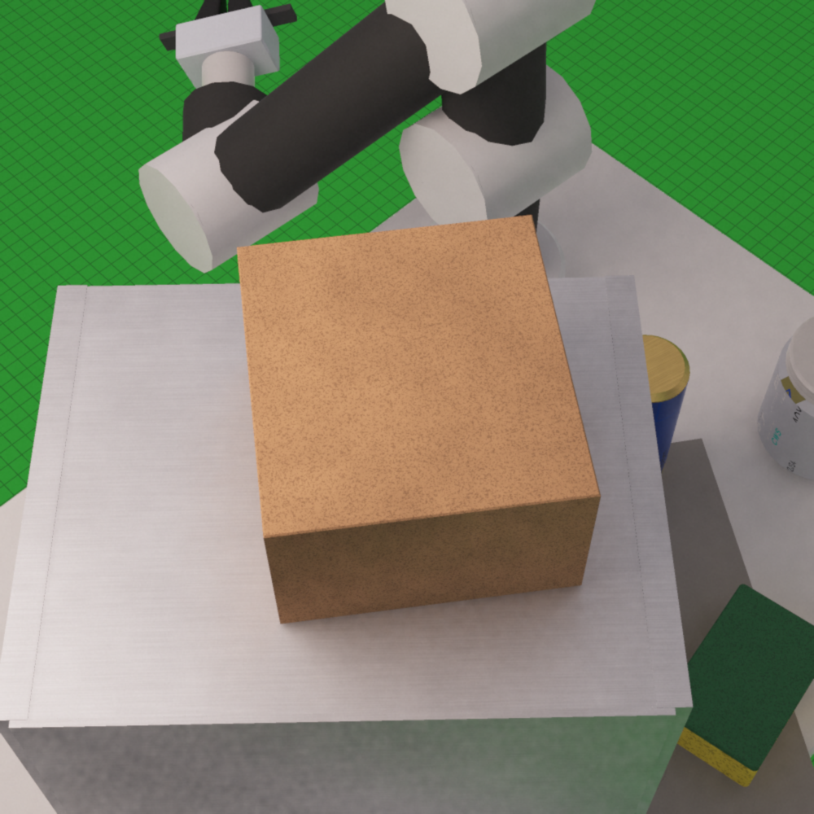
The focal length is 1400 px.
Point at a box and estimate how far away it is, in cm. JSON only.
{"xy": [413, 419], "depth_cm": 63.3}
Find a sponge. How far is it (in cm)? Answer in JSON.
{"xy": [746, 683], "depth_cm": 88.2}
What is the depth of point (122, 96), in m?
2.41
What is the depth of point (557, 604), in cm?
68.0
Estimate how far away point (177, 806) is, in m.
0.75
